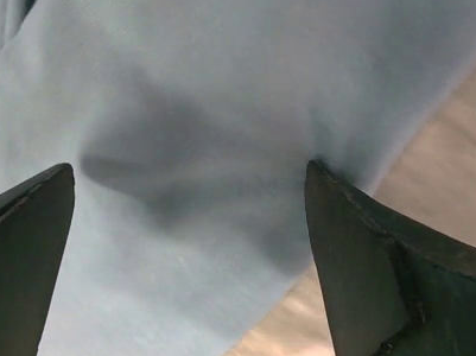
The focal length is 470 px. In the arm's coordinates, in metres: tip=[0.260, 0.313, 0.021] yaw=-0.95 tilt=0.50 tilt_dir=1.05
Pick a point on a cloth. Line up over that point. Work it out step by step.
Cloth: pixel (183, 17)
Spot straight below the gripper: (193, 164)
Error right in the picture: about -0.003 m
Error up in the picture: about 0.049 m
Picture right, in the arm's axes = (cos(yaw), sin(yaw)) = (cos(-0.95), sin(-0.95)) = (0.582, -0.813)
Picture up, in the arm's axes = (-sin(yaw), cos(yaw)) = (0.813, 0.582)
Move = error right * picture right + error up * picture up = -0.003 * (0.582, -0.813) + 0.049 * (0.813, 0.582) = (0.038, 0.031) m
Target = tip + move = (0.260, 0.313) + (0.038, 0.031) = (0.298, 0.344) m
Distance to move = sqrt(0.038^2 + 0.031^2) = 0.049 m
Lined up before the move (within 0.02 m)? 0.049 >= 0.02, so no
